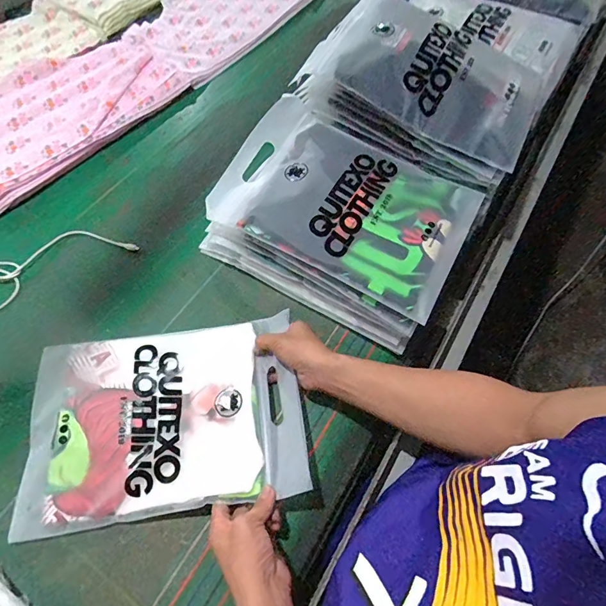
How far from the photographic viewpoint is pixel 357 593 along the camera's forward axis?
37.8 cm

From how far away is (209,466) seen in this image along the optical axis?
49.6 centimetres

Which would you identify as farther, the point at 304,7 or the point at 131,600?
the point at 304,7

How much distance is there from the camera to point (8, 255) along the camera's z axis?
2.148 feet

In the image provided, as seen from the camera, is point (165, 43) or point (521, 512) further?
point (165, 43)

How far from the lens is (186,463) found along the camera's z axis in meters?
0.501

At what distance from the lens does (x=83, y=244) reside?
67.0cm

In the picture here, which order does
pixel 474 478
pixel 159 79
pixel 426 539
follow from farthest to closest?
pixel 159 79, pixel 426 539, pixel 474 478

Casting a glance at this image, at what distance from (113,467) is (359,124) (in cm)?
59.8

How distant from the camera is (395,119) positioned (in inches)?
23.04

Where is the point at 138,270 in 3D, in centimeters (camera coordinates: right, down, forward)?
(-27.1, -5.3, 65.6)

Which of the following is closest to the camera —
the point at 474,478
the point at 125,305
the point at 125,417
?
the point at 474,478

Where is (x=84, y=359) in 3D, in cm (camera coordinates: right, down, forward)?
(-31.0, 7.9, 56.5)

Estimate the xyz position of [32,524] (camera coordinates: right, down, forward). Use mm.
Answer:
(-318, 261, 470)

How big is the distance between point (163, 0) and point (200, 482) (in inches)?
43.64

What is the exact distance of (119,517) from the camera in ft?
1.571

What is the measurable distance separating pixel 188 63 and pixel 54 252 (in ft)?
1.690

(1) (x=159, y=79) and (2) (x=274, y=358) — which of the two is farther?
(1) (x=159, y=79)

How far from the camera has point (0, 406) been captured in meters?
0.543

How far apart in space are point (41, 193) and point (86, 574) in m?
0.623

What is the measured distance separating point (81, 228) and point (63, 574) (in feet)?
1.665

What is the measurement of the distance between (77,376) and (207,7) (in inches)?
36.41

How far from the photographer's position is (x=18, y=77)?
0.803m
